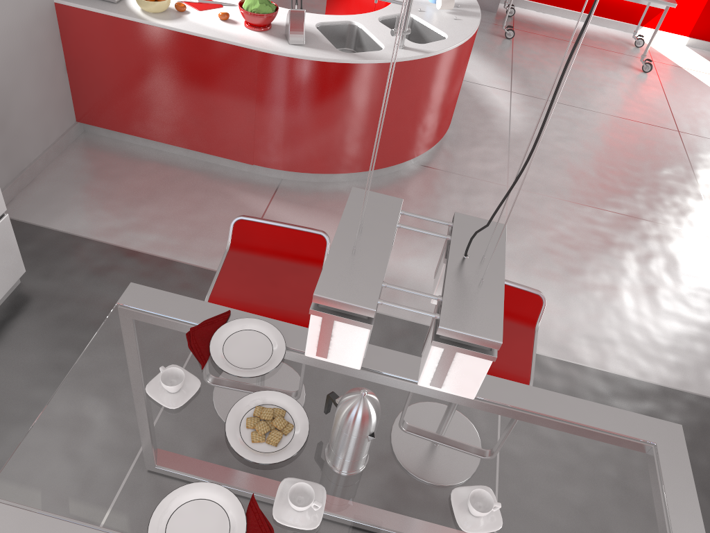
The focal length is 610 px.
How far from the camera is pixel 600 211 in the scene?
432 cm

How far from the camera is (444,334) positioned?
3.13 ft

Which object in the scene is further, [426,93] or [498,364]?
[426,93]

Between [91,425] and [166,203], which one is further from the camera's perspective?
[166,203]

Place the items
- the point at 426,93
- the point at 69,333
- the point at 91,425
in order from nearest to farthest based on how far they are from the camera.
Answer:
the point at 91,425
the point at 69,333
the point at 426,93

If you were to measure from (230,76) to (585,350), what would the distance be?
8.28ft

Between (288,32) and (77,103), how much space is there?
1.47 m

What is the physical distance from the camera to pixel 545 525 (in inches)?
59.7

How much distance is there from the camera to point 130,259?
3323 millimetres

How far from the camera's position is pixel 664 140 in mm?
5230

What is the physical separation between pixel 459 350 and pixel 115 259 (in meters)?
2.75

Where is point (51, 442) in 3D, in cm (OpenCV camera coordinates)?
(-73, 42, 148)

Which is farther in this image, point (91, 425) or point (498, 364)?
point (498, 364)

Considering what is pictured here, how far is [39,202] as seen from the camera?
11.6 feet

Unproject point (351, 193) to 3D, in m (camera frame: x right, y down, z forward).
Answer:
(-0.01, -0.14, 1.16)

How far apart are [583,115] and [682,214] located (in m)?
1.35

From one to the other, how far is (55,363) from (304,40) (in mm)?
2154

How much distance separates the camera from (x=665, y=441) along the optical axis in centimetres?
175

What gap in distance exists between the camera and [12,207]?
348 centimetres

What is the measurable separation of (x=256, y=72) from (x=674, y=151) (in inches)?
142

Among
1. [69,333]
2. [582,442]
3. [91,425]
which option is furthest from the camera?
[69,333]

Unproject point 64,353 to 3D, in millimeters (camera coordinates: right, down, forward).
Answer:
(-1339, 401, 2836)

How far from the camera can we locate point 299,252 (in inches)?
95.6
